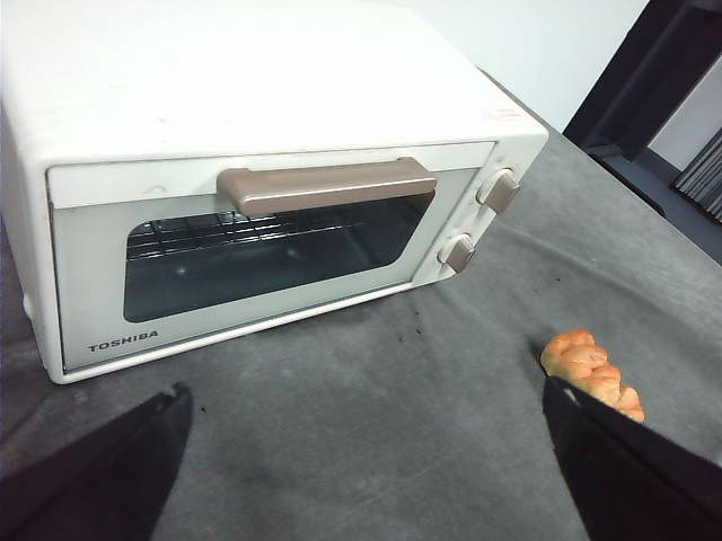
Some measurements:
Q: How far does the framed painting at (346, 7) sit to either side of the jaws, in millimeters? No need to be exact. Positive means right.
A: not in view
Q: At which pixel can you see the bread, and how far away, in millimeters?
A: (590, 372), 476 mm
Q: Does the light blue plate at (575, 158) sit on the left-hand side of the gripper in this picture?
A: light blue plate not visible
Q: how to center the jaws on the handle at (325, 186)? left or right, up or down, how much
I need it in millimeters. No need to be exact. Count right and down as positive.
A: -25, -18
